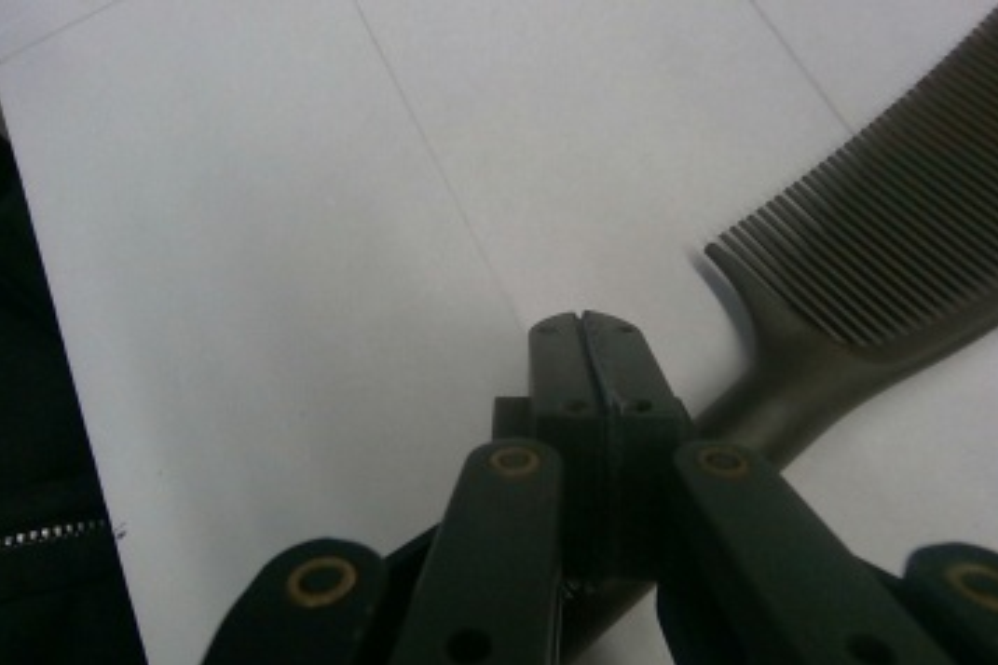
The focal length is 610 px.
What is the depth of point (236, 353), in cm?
15.2
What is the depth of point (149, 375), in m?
0.15
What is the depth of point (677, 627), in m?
0.07
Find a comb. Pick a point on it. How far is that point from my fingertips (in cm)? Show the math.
Where the fingertips would meet: pixel (572, 370), depth ≈ 11.2 cm
Comb: pixel (912, 222), depth ≈ 13.1 cm
Ahead = object depth - fingertip depth = 13.1 - 11.2 = 1.9 cm
Right of the fingertips ≈ 7.6 cm
Down from the fingertips ≈ -3.1 cm
Total distance = √(ahead² + right² + down²) = √(1.9² + 7.6² + (-3.1)²) = 8.4 cm
